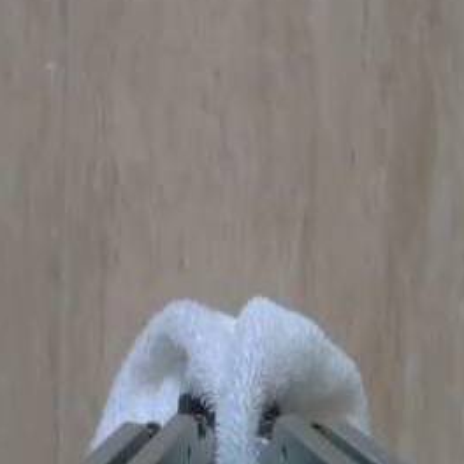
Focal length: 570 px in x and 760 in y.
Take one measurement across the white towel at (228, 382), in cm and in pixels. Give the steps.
Actual size ≈ 9.2 cm
Edges: (125, 361), (368, 411)
Size in pixels = √((368 - 125)² + (411 - 361)²) = 248 px
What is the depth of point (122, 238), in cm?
28.8
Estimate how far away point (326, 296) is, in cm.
28.9
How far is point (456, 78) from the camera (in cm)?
28.4
